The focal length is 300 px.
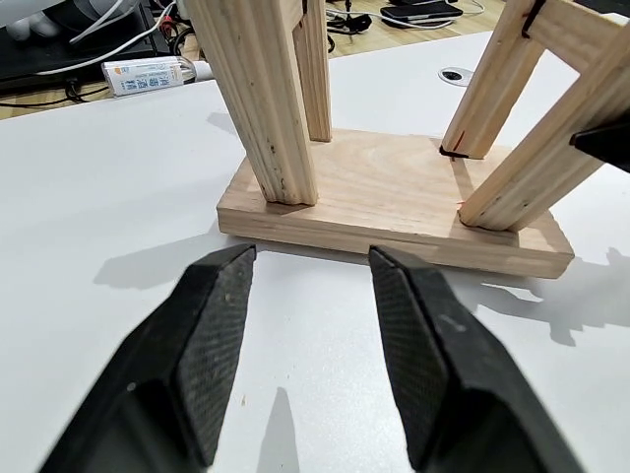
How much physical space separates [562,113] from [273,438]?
0.21 metres

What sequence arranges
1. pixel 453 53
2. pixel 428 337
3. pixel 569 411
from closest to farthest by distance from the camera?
pixel 428 337 → pixel 569 411 → pixel 453 53

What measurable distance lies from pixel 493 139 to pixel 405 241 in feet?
0.42

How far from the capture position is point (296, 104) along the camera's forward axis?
5.82 inches

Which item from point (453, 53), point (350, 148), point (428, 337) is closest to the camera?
point (428, 337)

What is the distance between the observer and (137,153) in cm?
30.2

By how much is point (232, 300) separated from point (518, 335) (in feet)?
0.65

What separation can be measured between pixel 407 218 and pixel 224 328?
155 millimetres

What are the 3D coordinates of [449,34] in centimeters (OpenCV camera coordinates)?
(25.8, -39.7, 56.7)

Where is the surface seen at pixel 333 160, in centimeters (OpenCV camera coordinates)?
(1.6, -6.9, 24.2)

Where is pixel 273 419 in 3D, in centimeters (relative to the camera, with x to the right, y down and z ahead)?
(-2.2, 9.4, 16.1)

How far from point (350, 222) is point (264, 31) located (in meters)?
0.12

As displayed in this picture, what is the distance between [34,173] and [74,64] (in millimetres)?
212

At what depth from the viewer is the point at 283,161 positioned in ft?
0.58

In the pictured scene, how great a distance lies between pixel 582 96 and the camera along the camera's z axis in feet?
0.42

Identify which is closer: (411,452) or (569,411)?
(411,452)

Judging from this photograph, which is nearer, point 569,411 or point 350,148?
point 569,411

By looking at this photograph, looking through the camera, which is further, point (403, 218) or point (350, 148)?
point (350, 148)

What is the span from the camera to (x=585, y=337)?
19.5cm

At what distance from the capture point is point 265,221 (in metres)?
0.21

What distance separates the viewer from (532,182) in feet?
0.54

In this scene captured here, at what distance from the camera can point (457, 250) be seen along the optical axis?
19.3 centimetres

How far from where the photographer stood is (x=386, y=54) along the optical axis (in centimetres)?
47.5
